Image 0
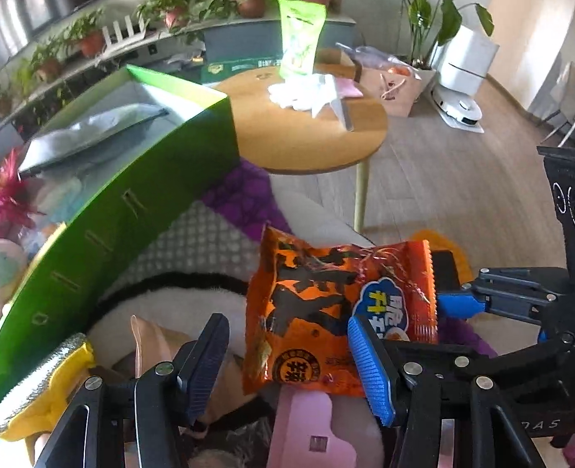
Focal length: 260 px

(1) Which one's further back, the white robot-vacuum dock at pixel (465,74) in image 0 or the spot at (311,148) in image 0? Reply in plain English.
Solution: The white robot-vacuum dock at pixel (465,74) in image 0 is deeper.
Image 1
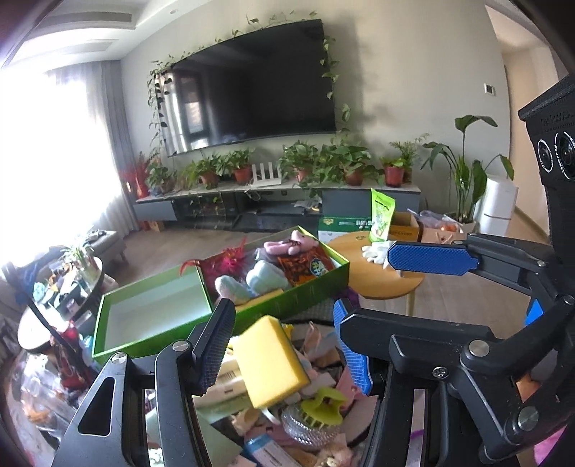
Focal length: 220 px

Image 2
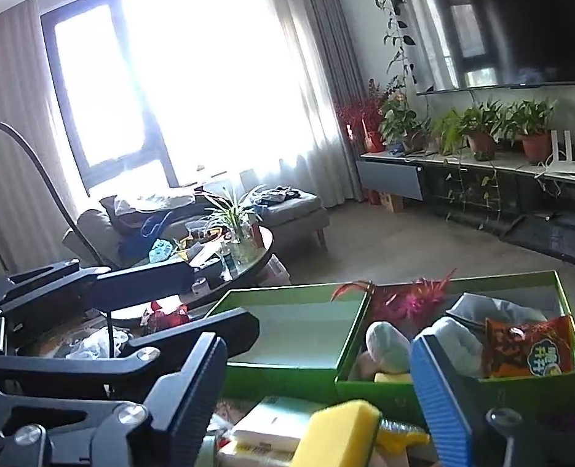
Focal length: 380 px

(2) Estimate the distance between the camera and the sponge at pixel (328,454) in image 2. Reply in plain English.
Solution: I'd say 25.0 cm.
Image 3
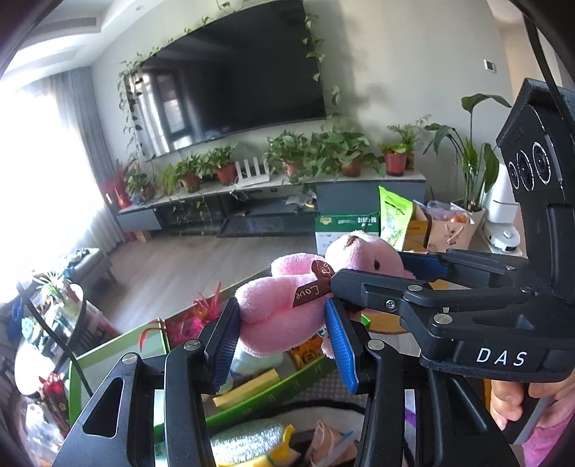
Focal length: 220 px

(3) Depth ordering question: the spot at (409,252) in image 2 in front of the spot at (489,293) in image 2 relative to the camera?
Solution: no
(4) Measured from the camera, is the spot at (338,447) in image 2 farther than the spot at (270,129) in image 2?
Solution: no
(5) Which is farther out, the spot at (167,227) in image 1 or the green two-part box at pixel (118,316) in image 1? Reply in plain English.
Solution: The spot at (167,227) in image 1, I'd say.
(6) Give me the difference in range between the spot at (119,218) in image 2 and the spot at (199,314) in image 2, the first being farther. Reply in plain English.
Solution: It's 76.3 cm farther away.
